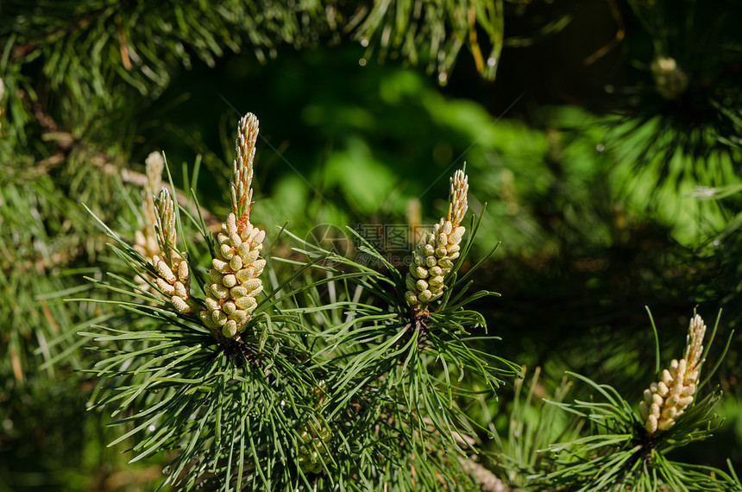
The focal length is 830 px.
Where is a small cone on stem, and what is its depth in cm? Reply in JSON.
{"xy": [236, 248], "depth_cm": 35.2}
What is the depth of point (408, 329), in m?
0.387
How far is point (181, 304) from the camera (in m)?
0.364
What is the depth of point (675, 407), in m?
0.404
